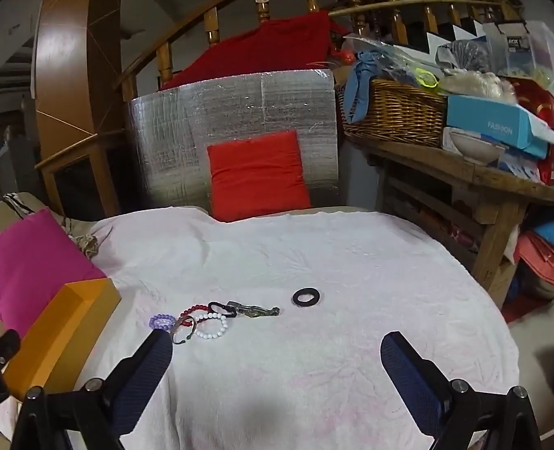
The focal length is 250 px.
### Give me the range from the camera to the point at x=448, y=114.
640 millimetres.

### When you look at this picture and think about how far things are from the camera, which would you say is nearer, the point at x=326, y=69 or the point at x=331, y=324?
The point at x=331, y=324.

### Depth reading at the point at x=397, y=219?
796 millimetres.

